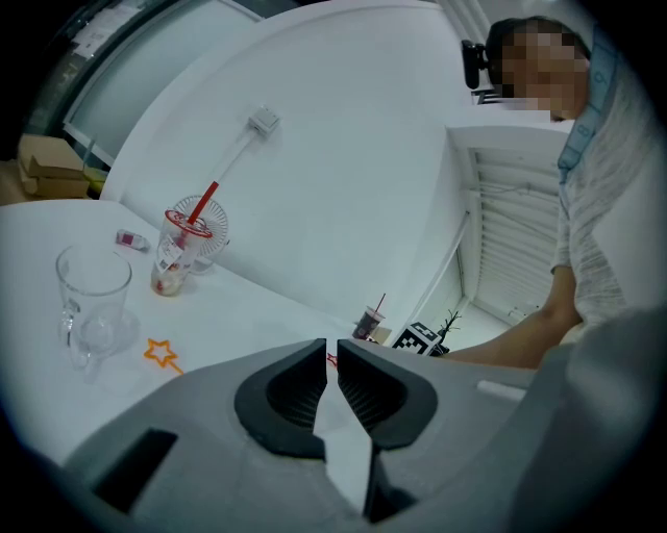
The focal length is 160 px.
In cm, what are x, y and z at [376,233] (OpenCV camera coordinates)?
(24.4, -16.6, 85.9)

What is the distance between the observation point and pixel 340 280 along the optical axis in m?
0.843

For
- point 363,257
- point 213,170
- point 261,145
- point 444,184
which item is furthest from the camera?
point 444,184

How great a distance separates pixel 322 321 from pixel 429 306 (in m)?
2.176

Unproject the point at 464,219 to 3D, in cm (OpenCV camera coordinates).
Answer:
(157.0, -52.8, 153.5)

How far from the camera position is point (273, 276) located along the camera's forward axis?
2.103 feet

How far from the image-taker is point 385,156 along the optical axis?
0.702 meters

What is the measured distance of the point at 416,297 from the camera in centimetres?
146.8

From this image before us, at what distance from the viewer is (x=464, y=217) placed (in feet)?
5.056

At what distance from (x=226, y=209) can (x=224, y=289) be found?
28.7 cm

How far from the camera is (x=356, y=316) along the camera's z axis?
103.8 cm

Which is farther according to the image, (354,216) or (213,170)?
(354,216)

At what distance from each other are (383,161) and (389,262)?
614mm

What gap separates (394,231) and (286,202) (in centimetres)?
66.9

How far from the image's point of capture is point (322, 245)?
71.1 cm

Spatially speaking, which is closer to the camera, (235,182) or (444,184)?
(235,182)

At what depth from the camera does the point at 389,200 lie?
82.1 centimetres
